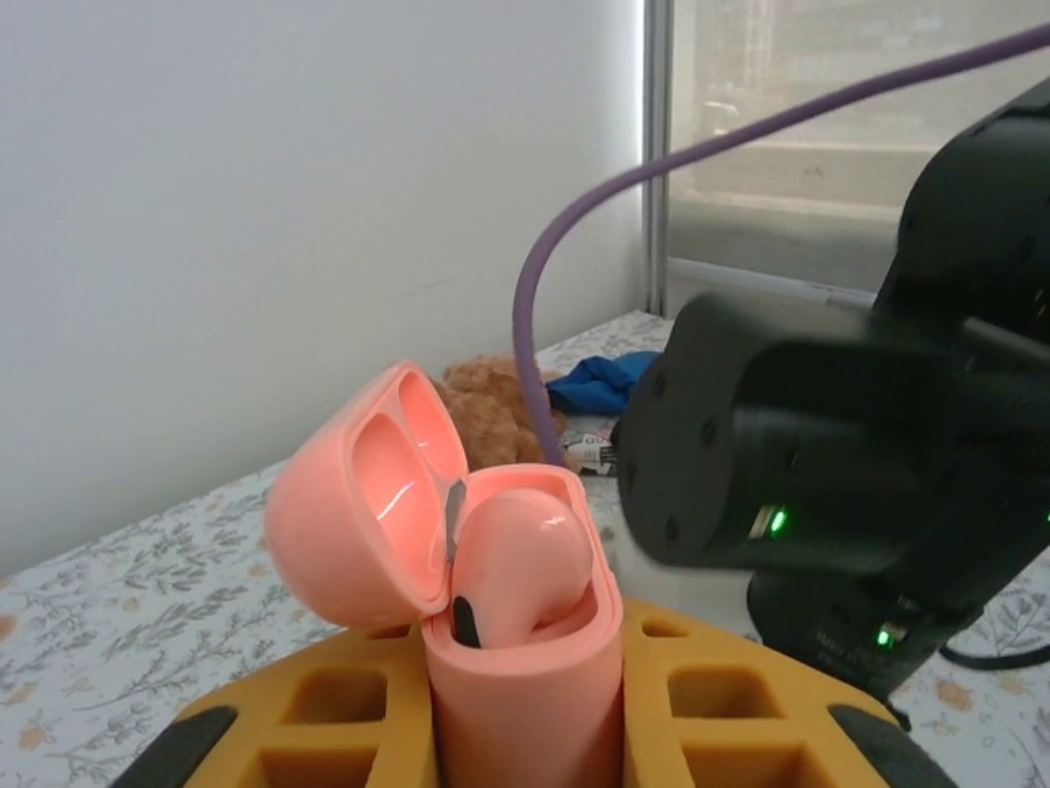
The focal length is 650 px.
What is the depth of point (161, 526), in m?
0.62
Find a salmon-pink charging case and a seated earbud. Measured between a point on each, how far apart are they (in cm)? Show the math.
Salmon-pink charging case: pixel (355, 567), depth ≈ 6.0 cm
Seated earbud: pixel (522, 565), depth ≈ 6.7 cm
Gap across the image ≈ 1.6 cm
Depth gap = 6.7 - 6.0 = 0.7 cm
Distance = √(gap across the image² + depth gap²) = √(1.6² + 0.7²) = 1.7 cm
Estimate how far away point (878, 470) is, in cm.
15.1
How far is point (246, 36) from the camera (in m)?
0.60
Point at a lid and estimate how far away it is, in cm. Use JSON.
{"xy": [363, 501], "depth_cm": 6.0}
